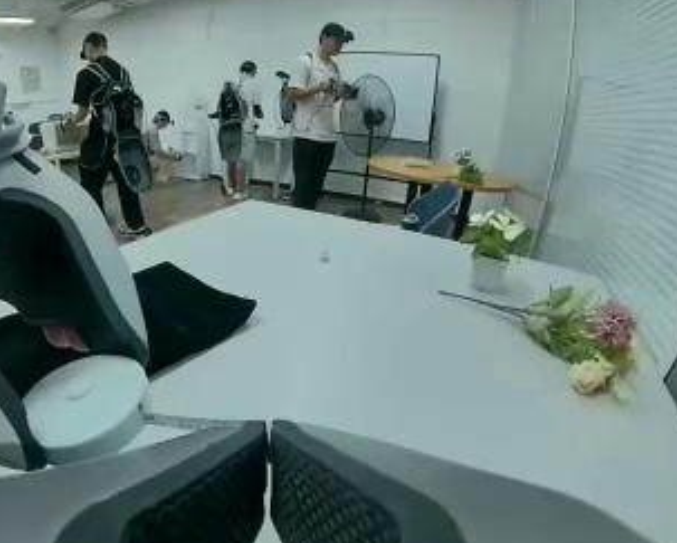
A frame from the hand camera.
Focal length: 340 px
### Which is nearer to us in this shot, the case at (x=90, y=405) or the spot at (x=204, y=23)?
The case at (x=90, y=405).

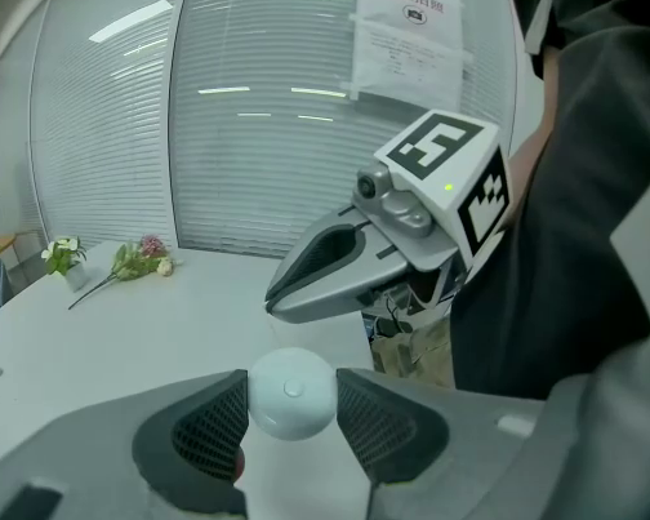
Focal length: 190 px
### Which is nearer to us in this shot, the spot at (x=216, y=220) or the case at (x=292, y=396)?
The case at (x=292, y=396).

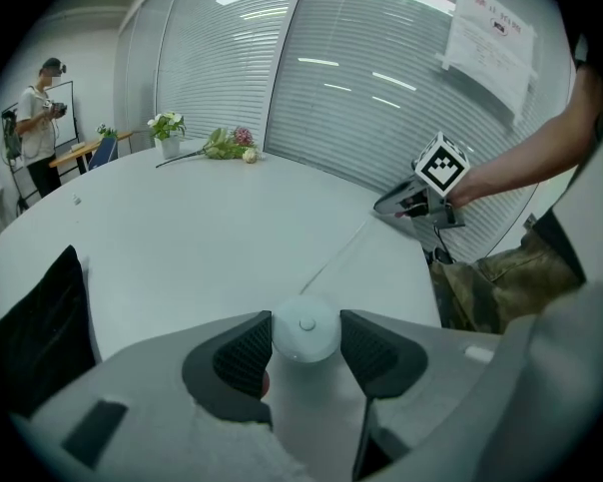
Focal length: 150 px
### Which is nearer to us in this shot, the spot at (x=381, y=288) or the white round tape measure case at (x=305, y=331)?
The white round tape measure case at (x=305, y=331).

